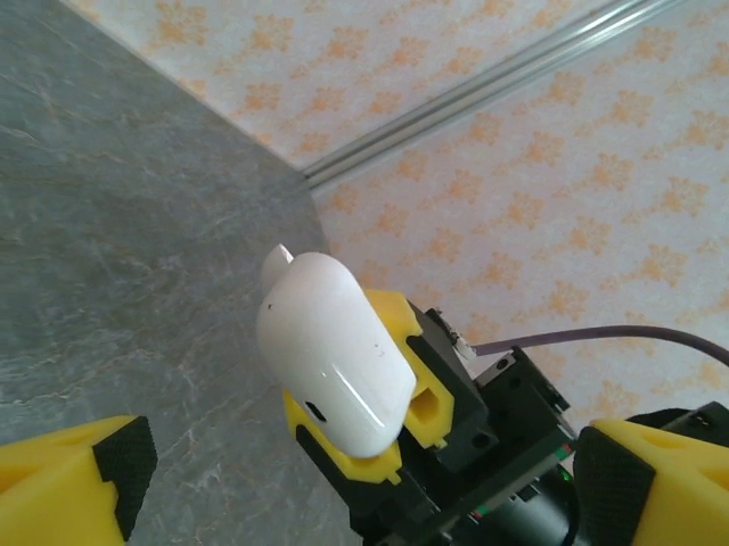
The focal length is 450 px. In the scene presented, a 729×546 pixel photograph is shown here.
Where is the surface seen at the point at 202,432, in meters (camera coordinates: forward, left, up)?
(0.299, 0.105, -0.107)

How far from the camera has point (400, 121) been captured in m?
0.702

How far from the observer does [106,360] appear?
0.839ft

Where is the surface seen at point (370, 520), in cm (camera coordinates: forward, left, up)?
(17.5, -0.5, -9.7)

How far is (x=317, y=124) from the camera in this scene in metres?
0.657

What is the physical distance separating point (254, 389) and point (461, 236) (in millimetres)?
414

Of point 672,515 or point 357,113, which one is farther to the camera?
point 357,113

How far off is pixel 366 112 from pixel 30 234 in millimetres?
517

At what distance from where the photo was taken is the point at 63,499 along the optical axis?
67 mm

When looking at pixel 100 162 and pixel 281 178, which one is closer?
pixel 100 162

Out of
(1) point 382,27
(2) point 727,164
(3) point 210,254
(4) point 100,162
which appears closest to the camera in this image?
(4) point 100,162

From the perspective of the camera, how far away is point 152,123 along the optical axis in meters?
0.390

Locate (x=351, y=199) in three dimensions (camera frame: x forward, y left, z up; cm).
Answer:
(74.7, 1.3, 12.4)

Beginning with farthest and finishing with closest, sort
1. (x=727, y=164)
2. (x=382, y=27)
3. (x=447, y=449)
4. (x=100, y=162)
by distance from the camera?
1. (x=727, y=164)
2. (x=382, y=27)
3. (x=100, y=162)
4. (x=447, y=449)

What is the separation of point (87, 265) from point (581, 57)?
0.689 m

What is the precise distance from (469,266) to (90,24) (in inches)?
20.58

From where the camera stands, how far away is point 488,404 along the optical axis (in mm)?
181

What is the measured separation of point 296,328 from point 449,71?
2.066 feet

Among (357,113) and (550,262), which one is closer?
(550,262)

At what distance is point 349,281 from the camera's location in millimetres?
121

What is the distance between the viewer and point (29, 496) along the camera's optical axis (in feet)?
0.200

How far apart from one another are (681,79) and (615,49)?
0.095 m

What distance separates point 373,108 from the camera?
0.666 metres
